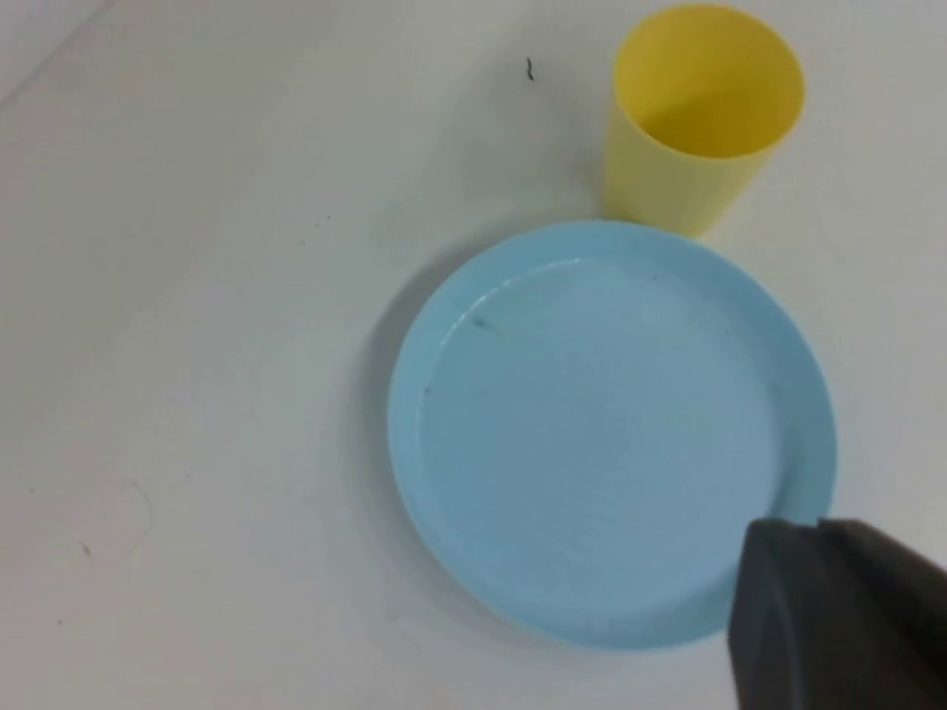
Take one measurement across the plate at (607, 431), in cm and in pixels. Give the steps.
True span ≈ 19.4 cm
Opposite edges: (468, 590), (742, 271)
Apparent span = √((742 - 468)² + (590 - 271)²) = 421 px
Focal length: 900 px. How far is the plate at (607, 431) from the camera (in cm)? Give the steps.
Depth = focal length · true span / apparent span = 900 · 19.4 / 421 = 41.5 cm
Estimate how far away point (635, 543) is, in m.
0.38
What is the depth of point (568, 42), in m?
0.50
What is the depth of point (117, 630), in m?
0.37
